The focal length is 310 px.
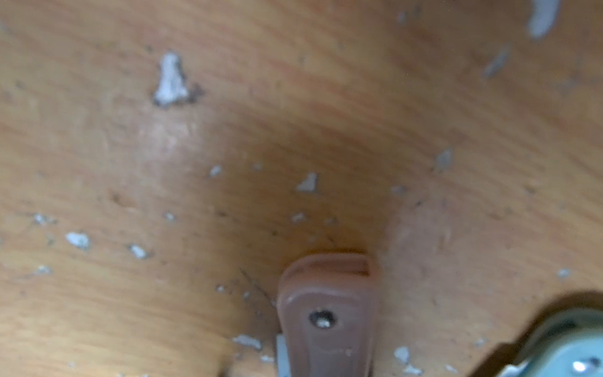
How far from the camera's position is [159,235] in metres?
0.063

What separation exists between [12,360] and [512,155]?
131 mm

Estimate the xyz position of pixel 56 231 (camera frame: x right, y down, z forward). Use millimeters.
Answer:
(-51, 9, 62)

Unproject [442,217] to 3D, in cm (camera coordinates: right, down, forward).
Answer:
(2.8, 0.6, 6.4)

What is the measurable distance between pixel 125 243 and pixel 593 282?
106mm

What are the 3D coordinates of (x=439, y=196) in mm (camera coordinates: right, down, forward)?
(27, 2, 62)

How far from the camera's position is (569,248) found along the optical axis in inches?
2.74

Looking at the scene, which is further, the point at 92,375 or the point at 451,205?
the point at 92,375

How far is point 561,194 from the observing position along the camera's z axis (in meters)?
0.063

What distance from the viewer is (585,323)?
0.249 feet

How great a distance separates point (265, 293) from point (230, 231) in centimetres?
1.8

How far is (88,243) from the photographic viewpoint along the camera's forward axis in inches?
2.48

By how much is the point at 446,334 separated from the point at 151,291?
7.5cm

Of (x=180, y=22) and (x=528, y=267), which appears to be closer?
(x=180, y=22)

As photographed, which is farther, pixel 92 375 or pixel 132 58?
pixel 92 375

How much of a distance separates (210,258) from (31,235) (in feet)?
0.123

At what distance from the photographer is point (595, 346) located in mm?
74

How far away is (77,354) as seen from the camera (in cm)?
7.9

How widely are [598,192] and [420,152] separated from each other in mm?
37

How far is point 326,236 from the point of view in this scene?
0.213ft

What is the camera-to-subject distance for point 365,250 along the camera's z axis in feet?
0.220
